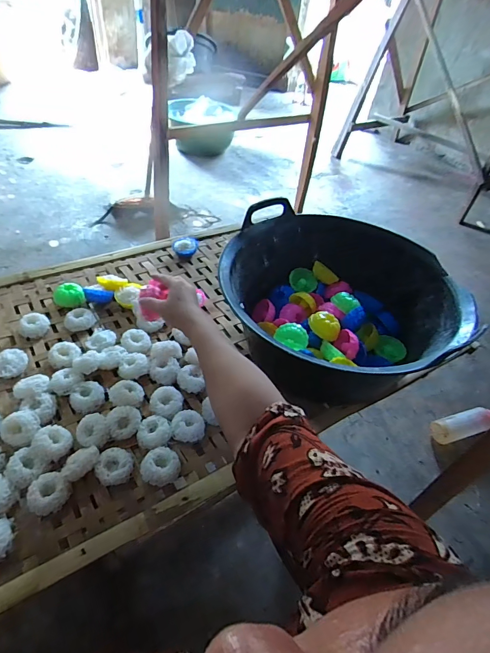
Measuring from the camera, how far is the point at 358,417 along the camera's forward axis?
3.312 feet

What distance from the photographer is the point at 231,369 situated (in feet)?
1.539

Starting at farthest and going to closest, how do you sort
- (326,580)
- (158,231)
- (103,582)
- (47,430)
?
(158,231)
(103,582)
(47,430)
(326,580)

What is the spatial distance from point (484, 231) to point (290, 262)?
1337 millimetres

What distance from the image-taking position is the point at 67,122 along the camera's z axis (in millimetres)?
2277

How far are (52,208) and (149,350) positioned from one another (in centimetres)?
127.5

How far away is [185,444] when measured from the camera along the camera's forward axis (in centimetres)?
56.5

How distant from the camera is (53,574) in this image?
17.36 inches

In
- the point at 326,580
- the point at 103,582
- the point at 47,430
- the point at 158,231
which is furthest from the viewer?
the point at 158,231

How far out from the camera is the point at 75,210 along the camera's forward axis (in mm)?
1617

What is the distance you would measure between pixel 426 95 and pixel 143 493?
2525mm

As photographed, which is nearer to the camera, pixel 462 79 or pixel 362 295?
pixel 362 295

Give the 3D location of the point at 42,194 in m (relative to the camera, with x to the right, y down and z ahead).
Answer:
(-0.931, -0.607, 1.689)

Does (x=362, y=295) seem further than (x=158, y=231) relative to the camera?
No

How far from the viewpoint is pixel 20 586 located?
42.6 centimetres

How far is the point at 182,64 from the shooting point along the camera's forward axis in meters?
1.007

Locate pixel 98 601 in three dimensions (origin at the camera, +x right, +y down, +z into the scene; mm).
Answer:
(-267, 499, 673)

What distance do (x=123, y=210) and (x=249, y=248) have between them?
3.673 feet

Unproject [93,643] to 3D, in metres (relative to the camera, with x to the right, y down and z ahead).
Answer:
(-0.264, 0.553, 0.646)

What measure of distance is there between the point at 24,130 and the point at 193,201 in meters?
1.209

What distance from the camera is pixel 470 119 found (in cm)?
195.0

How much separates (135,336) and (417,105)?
242.2cm

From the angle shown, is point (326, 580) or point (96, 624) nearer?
point (326, 580)
